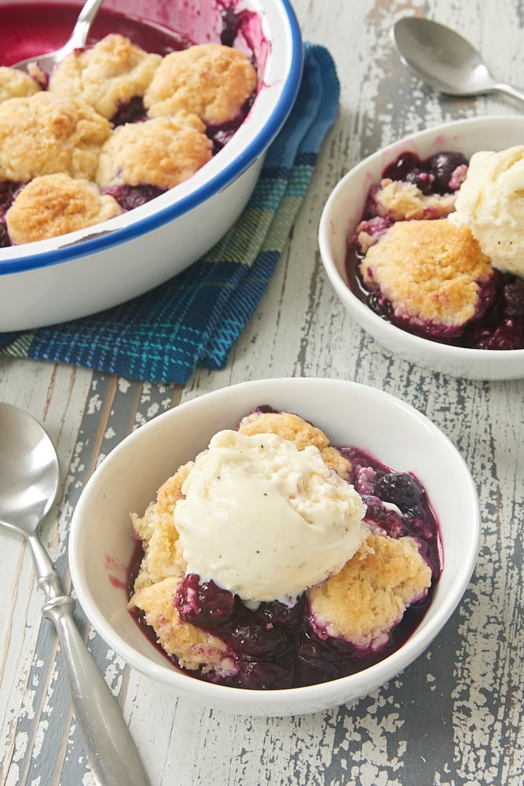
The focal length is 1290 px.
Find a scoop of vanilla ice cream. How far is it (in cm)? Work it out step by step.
Pixel: (265, 516)
Edge pixels: (179, 501), (364, 538)
Apparent size = √((364 − 179)² + (538 − 501)²) = 189 px
Actual size ≈ 6.1 cm
Distance from the camera = focal length × actual size ÷ apparent size = 1290 × 6.1 ÷ 189 = 41.6 cm
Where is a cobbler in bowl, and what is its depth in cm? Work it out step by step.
Pixel: (276, 545)
Edge pixels: (72, 576), (478, 510)
Apparent size = √((478 − 72)² + (576 − 510)²) = 411 px
Actual size ≈ 13.6 cm
Distance from the camera = focal length × actual size ÷ apparent size = 1290 × 13.6 ÷ 411 = 42.7 cm
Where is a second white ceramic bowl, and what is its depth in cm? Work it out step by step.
Pixel: (192, 438)
Edge pixels: (72, 563), (471, 479)
Apparent size = √((471 − 72)² + (563 − 479)²) = 408 px
Actual size ≈ 14.4 cm
Distance from the camera = focal length × actual size ÷ apparent size = 1290 × 14.4 ÷ 408 = 45.5 cm
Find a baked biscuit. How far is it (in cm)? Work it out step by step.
Pixel: (429, 273)
Edge pixels: (369, 248), (487, 303)
Apparent size = √((487 − 369)² + (303 − 248)²) = 130 px
Actual size ≈ 5.1 cm
Distance from the camera = focal length × actual size ÷ apparent size = 1290 × 5.1 ÷ 130 = 50.6 cm
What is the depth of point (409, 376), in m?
0.54
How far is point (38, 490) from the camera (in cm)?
50.7
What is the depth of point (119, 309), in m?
0.57
